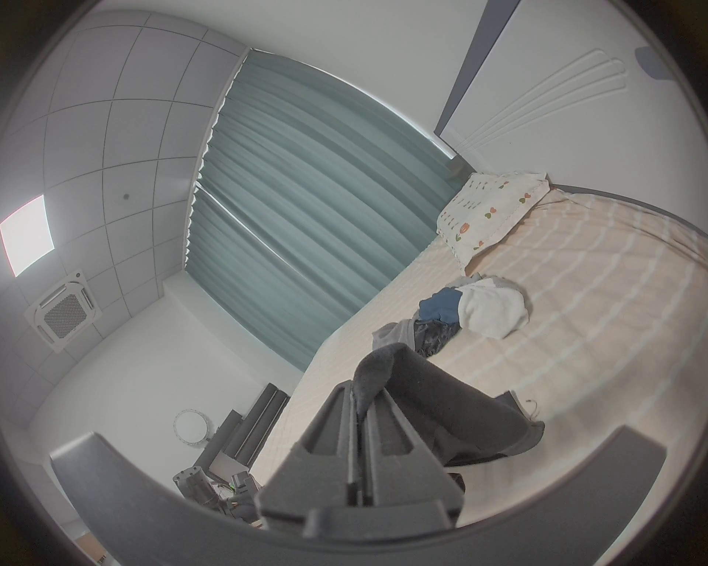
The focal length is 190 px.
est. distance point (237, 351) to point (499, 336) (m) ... 3.15
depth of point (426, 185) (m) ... 1.33
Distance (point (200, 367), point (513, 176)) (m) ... 3.75
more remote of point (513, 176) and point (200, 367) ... point (200, 367)
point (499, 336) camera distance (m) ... 0.34
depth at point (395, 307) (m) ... 1.00
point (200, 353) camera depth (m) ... 2.37
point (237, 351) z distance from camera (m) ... 2.54
